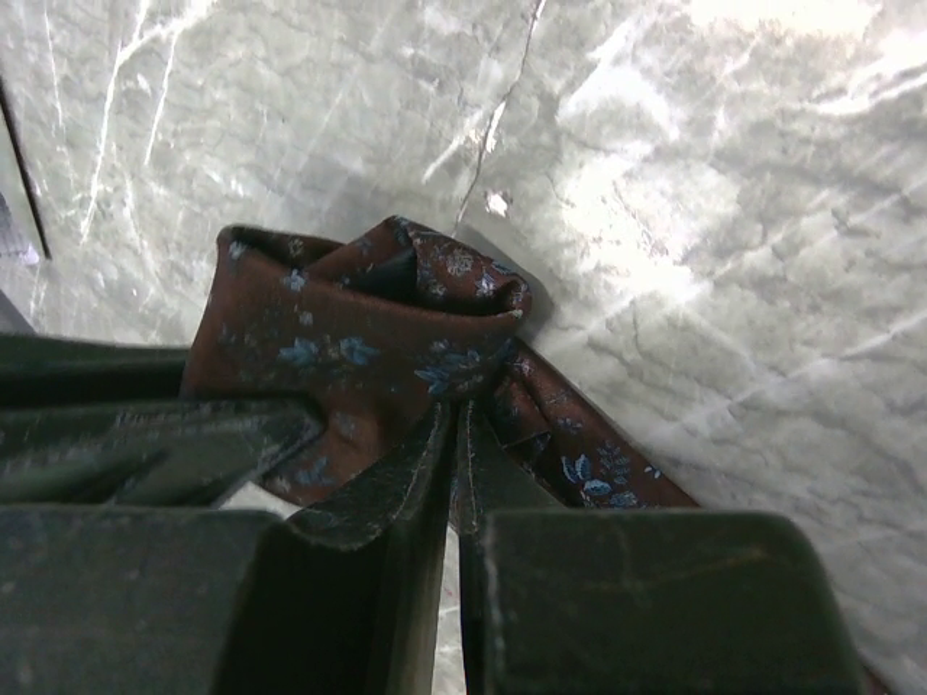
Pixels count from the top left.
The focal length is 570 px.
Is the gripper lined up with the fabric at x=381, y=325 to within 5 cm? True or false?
True
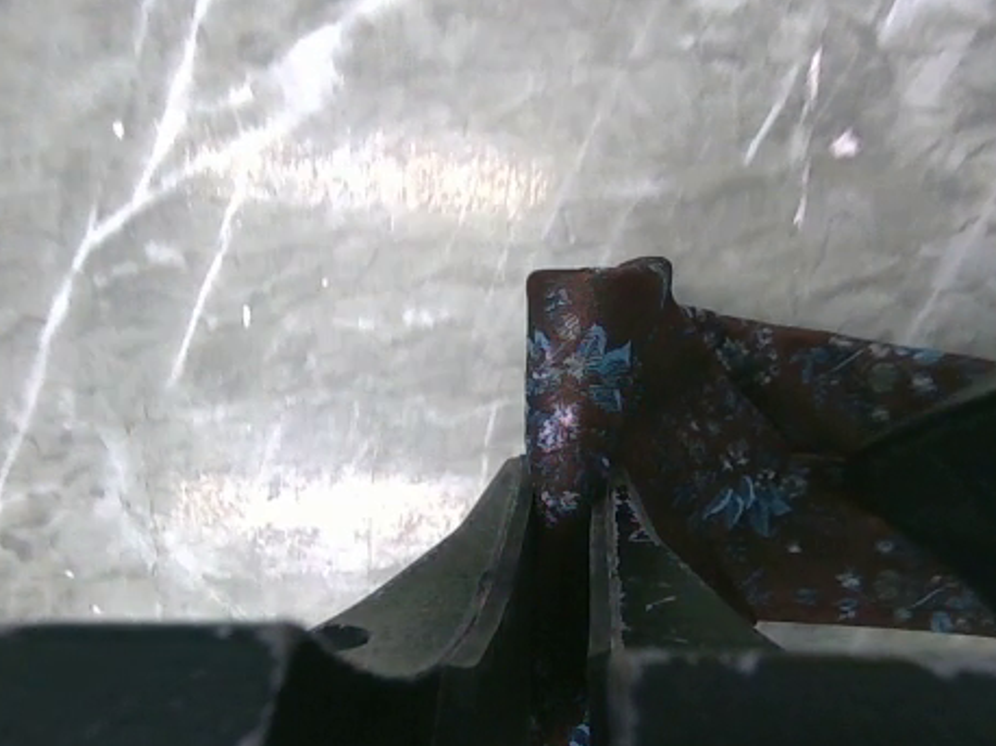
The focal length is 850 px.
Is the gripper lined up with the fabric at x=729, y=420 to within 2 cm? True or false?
False
